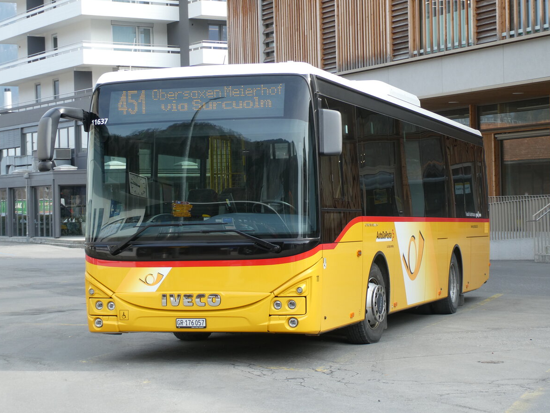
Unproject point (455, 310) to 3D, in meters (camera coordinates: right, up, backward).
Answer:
(2.91, -1.68, -13.55)

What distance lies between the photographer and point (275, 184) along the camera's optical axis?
8196 mm

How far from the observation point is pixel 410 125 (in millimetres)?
11512

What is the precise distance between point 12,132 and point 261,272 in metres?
50.1

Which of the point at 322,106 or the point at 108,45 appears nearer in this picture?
the point at 322,106

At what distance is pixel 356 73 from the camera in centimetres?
2790

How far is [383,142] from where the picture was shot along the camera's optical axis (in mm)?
10448

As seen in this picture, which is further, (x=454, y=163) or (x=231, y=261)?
(x=454, y=163)

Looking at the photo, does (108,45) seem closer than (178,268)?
No

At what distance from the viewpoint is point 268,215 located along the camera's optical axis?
8.20 metres

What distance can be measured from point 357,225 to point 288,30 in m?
22.3

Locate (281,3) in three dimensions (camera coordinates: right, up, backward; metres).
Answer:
(0.26, 7.46, -30.88)

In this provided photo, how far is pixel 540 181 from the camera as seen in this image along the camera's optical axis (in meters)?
26.8

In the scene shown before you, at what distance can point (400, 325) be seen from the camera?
12102mm

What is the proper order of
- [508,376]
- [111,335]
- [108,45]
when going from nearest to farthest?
[508,376] → [111,335] → [108,45]

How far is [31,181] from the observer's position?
48.0 m

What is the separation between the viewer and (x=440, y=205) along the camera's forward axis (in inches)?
501

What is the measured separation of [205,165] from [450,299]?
20.9ft

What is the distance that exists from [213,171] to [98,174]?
1290 mm

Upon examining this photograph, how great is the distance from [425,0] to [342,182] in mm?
18536

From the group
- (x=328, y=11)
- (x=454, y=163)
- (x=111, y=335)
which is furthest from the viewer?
(x=328, y=11)

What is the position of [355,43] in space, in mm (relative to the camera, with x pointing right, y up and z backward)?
(2683, 5435, -27963)

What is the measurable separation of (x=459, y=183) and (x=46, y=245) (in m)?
33.6
